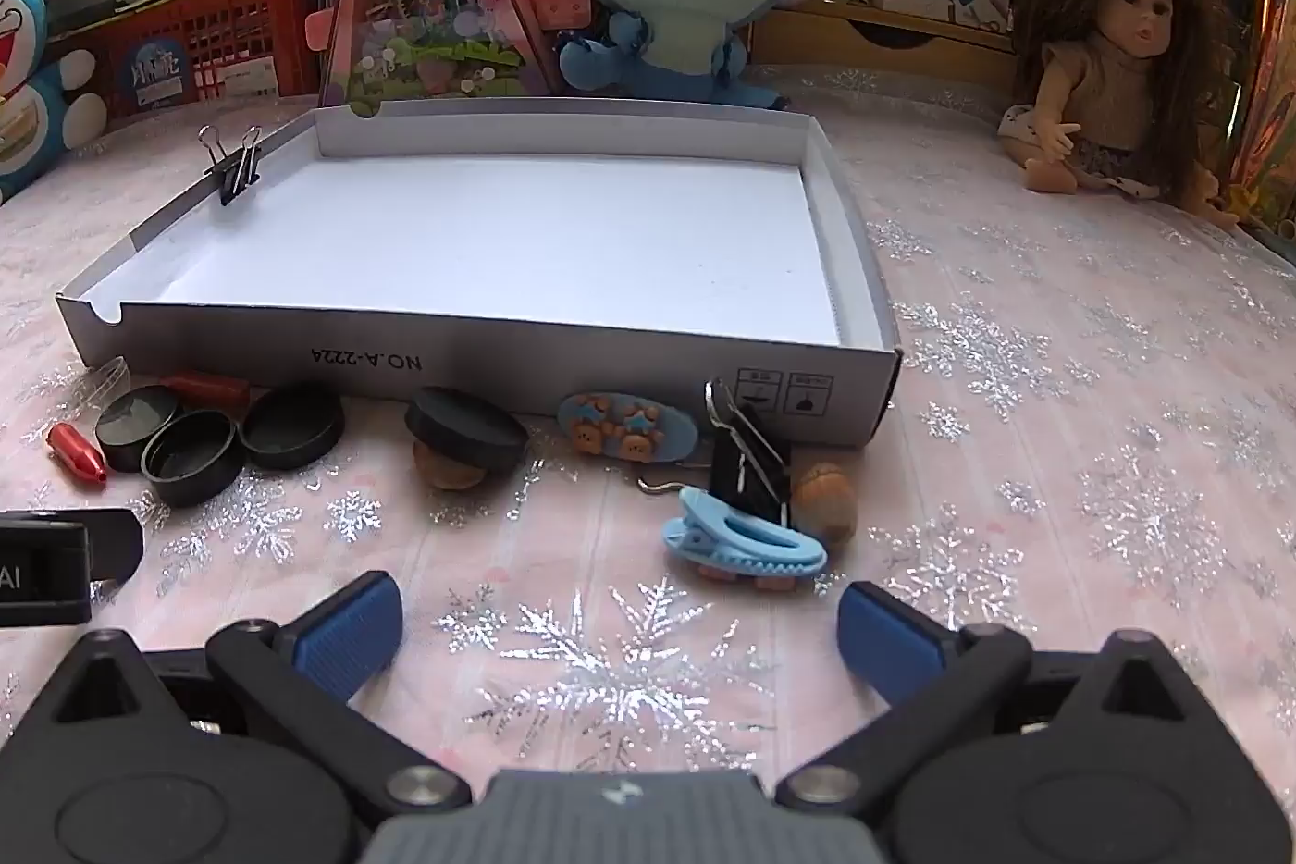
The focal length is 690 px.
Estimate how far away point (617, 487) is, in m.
0.181
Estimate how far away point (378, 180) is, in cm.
34.2
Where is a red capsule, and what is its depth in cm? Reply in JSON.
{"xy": [76, 452], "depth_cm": 17.4}
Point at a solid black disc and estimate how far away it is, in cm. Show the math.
Location: (450, 423)
Edges: (410, 403), (522, 455)
Size in pixels = sqrt((522 - 410)**2 + (455 - 403)**2) = 123 px
Actual size ~ 3.2 cm
Depth = focal length * actual size / size in pixels = 690 * 3.2 / 123 = 18.0 cm
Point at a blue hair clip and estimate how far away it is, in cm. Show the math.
Location: (723, 540)
Edges: (729, 580), (756, 517)
Size in pixels = sqrt((756 - 729)**2 + (580 - 517)**2) = 69 px
Actual size ~ 1.6 cm
Depth = focal length * actual size / size in pixels = 690 * 1.6 / 69 = 16.0 cm
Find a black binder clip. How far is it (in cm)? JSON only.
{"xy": [235, 168], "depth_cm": 29.8}
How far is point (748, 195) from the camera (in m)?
0.323
